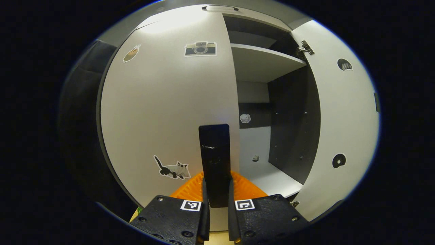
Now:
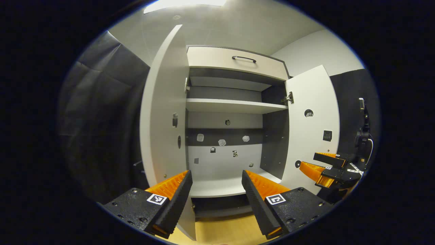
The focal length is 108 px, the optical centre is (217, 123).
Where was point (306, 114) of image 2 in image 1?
[342, 66]
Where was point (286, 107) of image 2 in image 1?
[304, 61]
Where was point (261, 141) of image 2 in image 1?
[268, 122]
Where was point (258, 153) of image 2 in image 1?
[266, 141]
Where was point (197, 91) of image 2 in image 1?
hidden
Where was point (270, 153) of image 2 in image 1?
[283, 142]
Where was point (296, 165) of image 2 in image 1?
[334, 163]
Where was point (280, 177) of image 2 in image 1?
[303, 180]
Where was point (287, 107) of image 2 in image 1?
[306, 61]
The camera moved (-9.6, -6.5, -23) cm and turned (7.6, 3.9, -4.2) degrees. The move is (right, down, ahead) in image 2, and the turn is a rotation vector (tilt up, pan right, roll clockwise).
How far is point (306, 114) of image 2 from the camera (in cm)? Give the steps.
Same point in image 1: (342, 66)
Lens distortion: too large to triangulate
Estimated depth ~ 32.5 cm
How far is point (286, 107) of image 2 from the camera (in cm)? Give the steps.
Same point in image 1: (304, 61)
Lens distortion: too large to triangulate
Estimated depth ~ 45.4 cm
